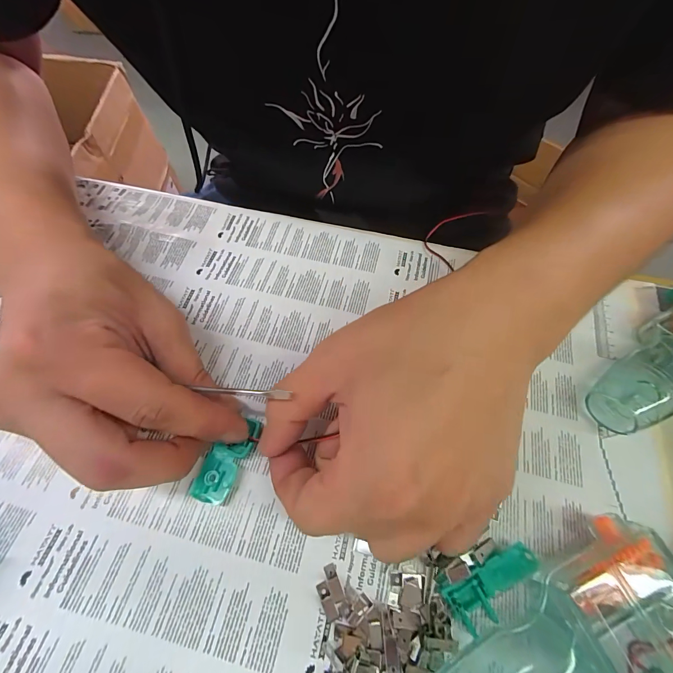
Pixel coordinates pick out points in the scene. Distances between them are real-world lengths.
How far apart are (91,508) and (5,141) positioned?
0.698ft

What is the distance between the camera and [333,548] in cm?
15.5

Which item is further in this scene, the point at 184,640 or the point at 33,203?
the point at 33,203

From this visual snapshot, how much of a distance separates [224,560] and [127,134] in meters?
0.770

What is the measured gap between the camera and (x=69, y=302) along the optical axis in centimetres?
12.9

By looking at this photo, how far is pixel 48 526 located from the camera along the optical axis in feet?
0.512

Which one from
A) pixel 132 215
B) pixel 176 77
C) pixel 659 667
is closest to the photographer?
pixel 659 667

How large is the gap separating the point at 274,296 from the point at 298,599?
0.160 metres

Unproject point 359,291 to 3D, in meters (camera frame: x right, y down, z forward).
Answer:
(0.016, -0.030, 0.222)

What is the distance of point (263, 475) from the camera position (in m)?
0.169

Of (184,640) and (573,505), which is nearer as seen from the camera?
(184,640)

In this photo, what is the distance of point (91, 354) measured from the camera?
0.123 m

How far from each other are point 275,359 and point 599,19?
0.959ft

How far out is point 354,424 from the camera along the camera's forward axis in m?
0.113

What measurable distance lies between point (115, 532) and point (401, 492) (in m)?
0.140

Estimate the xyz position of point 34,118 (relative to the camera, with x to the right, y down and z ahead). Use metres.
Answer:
(-0.194, -0.140, 0.215)

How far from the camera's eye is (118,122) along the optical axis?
613 millimetres

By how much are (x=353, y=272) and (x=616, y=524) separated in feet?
0.615

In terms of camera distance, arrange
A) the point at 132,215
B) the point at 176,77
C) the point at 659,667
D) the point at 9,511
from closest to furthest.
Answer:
the point at 659,667, the point at 9,511, the point at 176,77, the point at 132,215

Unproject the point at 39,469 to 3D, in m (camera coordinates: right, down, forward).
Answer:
(-0.149, 0.067, 0.167)

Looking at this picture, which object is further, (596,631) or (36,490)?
(36,490)

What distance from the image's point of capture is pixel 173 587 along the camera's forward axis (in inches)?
5.80

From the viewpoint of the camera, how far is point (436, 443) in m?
0.106
